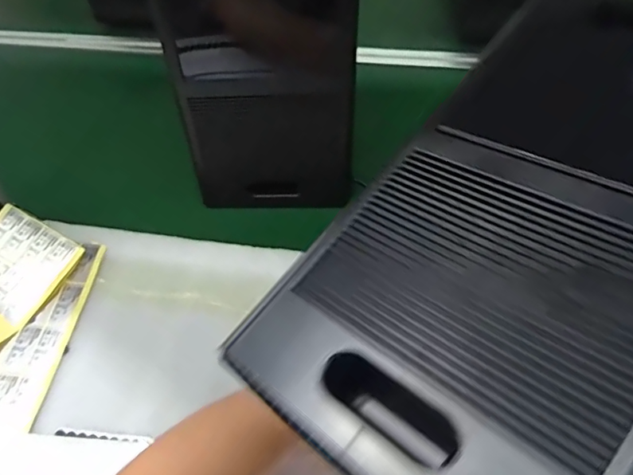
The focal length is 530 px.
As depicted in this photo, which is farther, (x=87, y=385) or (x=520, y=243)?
(x=87, y=385)

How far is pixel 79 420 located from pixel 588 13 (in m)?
0.541

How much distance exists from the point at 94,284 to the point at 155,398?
156 millimetres

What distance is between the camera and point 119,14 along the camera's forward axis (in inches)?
40.60

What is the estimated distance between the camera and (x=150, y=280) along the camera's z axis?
23.10 inches

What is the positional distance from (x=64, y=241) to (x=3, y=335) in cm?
12.3

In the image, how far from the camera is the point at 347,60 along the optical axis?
1.775ft

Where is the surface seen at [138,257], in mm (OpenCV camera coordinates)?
(-211, 24, 609)

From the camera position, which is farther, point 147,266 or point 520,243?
point 147,266

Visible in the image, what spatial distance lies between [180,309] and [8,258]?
0.218 m

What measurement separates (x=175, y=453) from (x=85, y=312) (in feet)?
0.808

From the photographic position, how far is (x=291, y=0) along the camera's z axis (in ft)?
1.709

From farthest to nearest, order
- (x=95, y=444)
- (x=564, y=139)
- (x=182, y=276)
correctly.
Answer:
(x=182, y=276) > (x=95, y=444) > (x=564, y=139)

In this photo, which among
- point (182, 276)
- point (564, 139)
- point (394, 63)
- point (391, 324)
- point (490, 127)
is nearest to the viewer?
point (391, 324)

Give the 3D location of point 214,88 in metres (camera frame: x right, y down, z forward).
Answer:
(-0.110, -0.160, 0.559)

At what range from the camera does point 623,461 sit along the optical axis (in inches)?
8.29

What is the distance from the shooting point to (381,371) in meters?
0.261

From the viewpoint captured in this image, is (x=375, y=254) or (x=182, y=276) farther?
(x=182, y=276)

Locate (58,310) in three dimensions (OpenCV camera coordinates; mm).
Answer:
(-290, 82, 571)

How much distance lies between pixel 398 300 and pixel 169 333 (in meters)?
0.356

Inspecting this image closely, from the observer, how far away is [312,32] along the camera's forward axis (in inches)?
21.19

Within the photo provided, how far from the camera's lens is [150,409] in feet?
1.737

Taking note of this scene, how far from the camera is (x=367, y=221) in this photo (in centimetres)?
31.0
